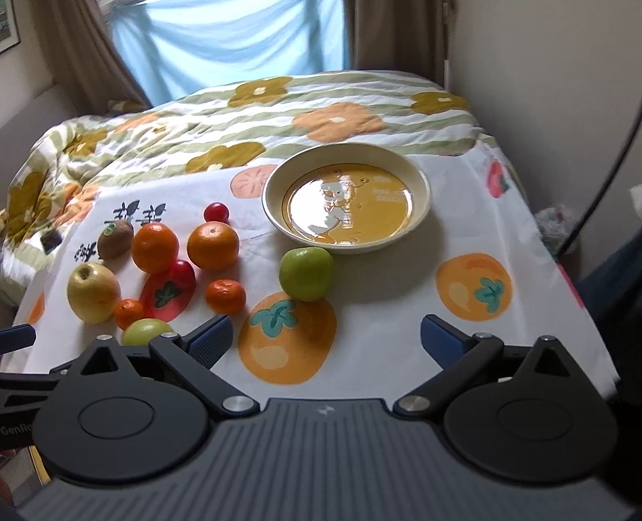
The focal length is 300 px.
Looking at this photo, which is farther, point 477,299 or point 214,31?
point 214,31

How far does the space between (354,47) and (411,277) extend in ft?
4.709

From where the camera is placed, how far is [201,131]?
99.8 cm

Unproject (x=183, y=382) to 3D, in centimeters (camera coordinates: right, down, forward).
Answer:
(-3.7, 3.5, 6.5)

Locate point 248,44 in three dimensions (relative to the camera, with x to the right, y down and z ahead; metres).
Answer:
(-0.417, -1.102, 1.325)

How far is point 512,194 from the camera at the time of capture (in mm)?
312

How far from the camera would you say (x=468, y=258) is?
0.306 meters

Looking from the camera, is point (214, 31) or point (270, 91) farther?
point (214, 31)

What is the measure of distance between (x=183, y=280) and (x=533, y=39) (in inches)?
43.42

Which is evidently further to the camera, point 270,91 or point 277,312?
point 270,91

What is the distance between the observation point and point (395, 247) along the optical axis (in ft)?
1.066

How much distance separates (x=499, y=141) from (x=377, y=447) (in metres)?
1.240

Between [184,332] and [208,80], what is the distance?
5.421 feet

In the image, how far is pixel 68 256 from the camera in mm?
360

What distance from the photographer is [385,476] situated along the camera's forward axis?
0.122 ft

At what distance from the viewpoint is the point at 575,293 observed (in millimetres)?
194

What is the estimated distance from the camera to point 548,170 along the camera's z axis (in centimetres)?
72.6

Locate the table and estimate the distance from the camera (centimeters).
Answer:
[401,321], 26.8 centimeters

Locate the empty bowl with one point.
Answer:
(417, 180)
